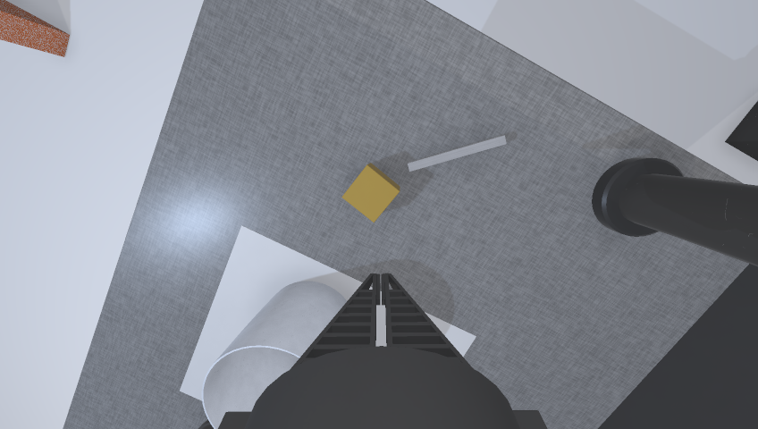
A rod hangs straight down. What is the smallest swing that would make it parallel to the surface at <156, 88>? 90°.
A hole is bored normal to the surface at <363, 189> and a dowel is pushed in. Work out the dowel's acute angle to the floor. 90°.
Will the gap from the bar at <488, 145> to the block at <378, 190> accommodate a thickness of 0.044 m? No.
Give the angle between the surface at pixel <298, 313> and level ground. 89°.
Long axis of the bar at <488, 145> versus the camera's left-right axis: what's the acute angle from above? 16°.
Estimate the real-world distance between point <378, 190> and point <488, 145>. 0.134 m.
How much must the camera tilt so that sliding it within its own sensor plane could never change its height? 13°.
